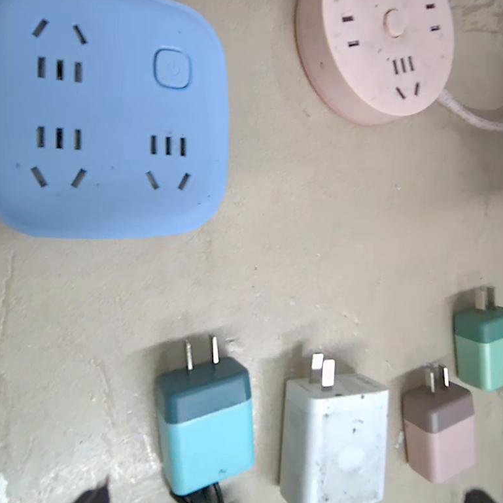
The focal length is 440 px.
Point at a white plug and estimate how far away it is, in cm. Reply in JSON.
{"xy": [335, 406], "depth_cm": 23.0}
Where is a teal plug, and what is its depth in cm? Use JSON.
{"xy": [201, 395], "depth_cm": 20.2}
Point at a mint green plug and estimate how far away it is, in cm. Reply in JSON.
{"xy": [488, 327], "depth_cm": 29.9}
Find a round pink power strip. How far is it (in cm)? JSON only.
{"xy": [375, 38], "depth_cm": 25.0}
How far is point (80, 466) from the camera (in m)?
0.20
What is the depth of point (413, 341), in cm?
29.3
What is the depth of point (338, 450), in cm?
23.2
